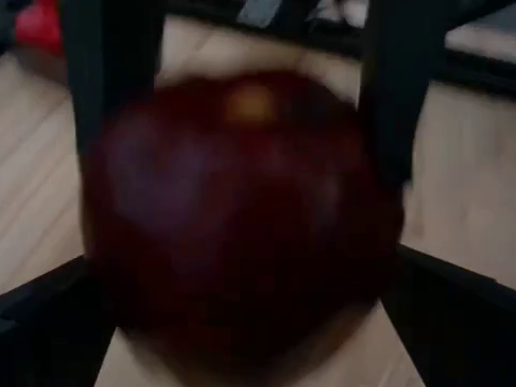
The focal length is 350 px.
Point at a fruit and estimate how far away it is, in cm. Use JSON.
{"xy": [242, 214], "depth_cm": 5.9}
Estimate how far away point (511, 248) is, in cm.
35.1
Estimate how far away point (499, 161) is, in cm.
42.1
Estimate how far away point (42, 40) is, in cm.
40.3
